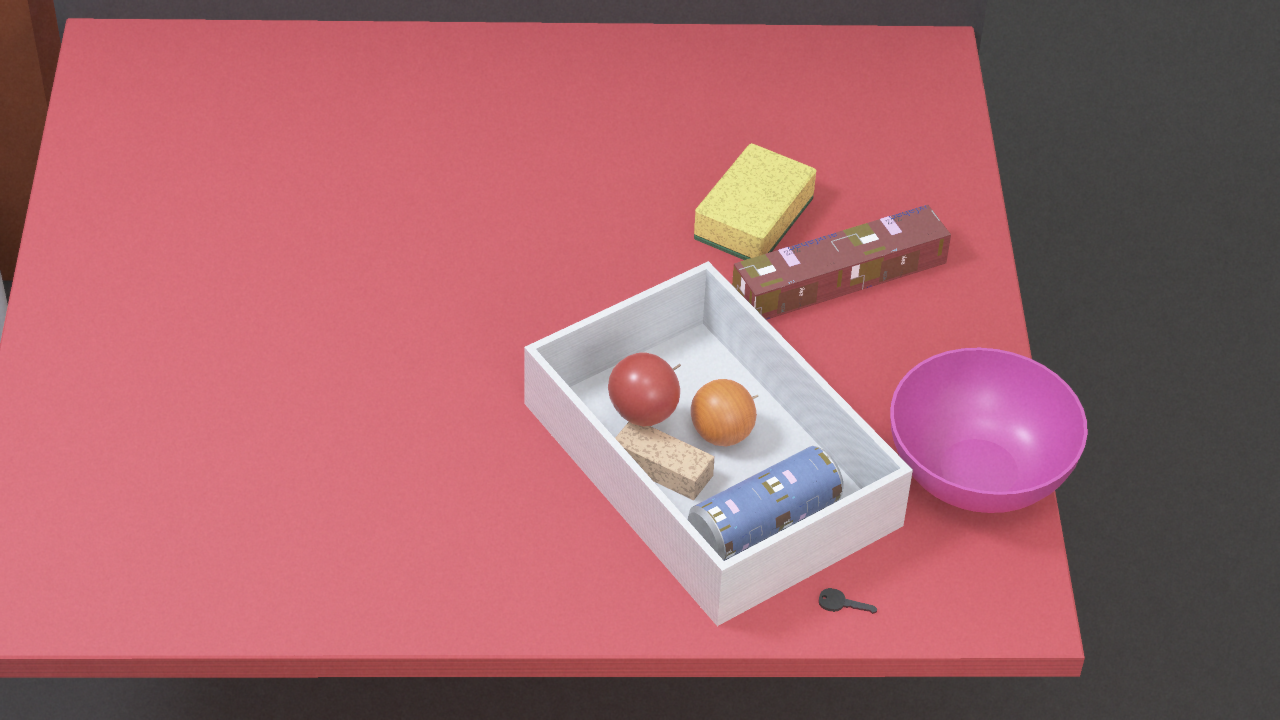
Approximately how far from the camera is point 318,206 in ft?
8.111

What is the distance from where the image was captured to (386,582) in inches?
85.00

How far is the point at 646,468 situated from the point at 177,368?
44.5 centimetres

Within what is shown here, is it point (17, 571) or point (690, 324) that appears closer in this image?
point (17, 571)

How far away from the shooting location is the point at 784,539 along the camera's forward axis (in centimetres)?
211.1

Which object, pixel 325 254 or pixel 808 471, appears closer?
pixel 808 471

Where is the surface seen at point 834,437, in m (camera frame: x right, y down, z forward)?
(0.172, 0.068, 2.245)

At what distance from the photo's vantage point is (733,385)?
224.3cm

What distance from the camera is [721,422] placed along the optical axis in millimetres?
2231

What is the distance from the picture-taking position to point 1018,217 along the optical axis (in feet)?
11.226

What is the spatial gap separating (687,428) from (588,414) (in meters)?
0.125

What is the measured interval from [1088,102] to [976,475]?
1.450 meters

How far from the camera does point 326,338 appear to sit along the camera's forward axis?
235.2cm

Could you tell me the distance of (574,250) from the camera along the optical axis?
8.009 feet

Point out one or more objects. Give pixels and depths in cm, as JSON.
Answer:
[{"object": "sponge", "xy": [754, 203], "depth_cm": 243.6}, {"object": "key", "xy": [839, 602], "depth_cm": 215.5}]

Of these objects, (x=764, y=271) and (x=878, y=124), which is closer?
(x=764, y=271)

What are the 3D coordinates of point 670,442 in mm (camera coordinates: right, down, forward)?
(27, 73, 2236)

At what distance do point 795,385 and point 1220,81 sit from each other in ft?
5.190
